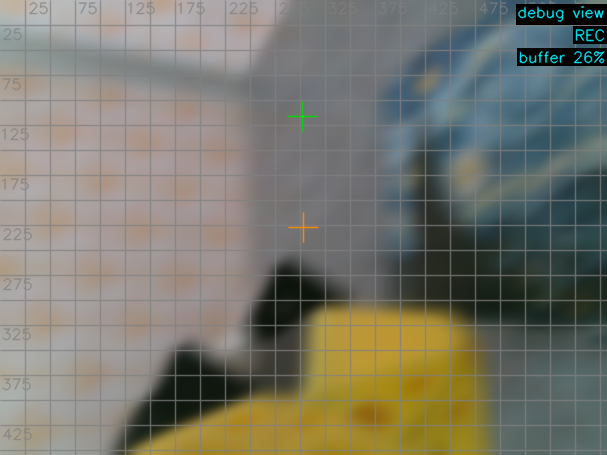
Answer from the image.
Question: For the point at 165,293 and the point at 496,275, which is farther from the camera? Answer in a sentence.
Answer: Given the point at 165,293 and the point at 496,275, the farther one from the lens is the point at 165,293.

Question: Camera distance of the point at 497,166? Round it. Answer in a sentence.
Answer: The camera's distance to the point at 497,166 comes out to 19 cm.

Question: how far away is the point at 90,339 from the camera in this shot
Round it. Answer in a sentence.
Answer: Looking through the camera, the point at 90,339 is about 66 cm away.

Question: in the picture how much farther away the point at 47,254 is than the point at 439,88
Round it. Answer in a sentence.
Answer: The front-to-back separation from the point at 439,88 back to the point at 47,254 is 44 cm.

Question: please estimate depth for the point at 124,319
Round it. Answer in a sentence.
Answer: The point at 124,319 has a depth from the camera of 68 cm.

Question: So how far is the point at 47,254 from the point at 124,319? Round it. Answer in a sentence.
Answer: The Euclidean distance from the point at 47,254 to the point at 124,319 measures 14 cm.

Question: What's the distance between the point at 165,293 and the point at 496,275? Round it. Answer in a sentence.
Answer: The point at 165,293 and the point at 496,275 sit about 60 cm from each other.

